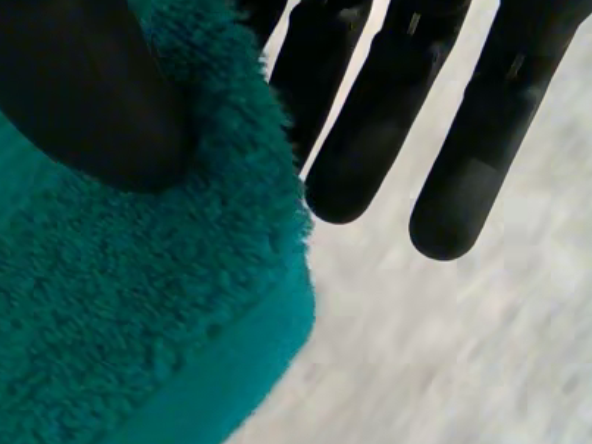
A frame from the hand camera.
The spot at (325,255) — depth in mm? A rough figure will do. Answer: 581 mm.
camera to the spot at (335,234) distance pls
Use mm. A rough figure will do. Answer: 589 mm.
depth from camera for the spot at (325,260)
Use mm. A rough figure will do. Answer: 580 mm.
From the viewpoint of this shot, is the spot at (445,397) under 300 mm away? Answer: No.
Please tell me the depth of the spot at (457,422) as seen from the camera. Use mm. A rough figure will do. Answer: 567 mm.
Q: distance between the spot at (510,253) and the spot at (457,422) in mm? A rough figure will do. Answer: 182 mm.
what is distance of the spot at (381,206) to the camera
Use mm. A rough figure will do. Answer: 605 mm.
